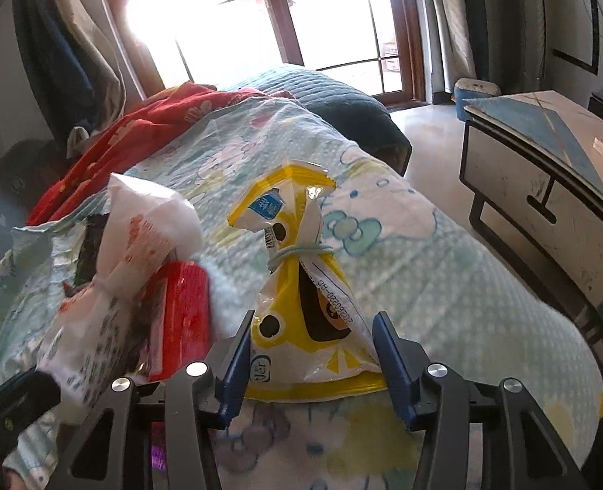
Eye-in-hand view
Comparing how far pixel 165,250 and the yellow bag near 306,314 are from the camera, the farther is pixel 165,250.
The segment joining the yellow bag near 306,314 and pixel 531,201 has a length of 713 millimeters.
In camera coordinates, pixel 422,383 has a depth of 69 millimeters.
The depth of pixel 531,201 exceeds that of pixel 433,402 by 429 millimeters.
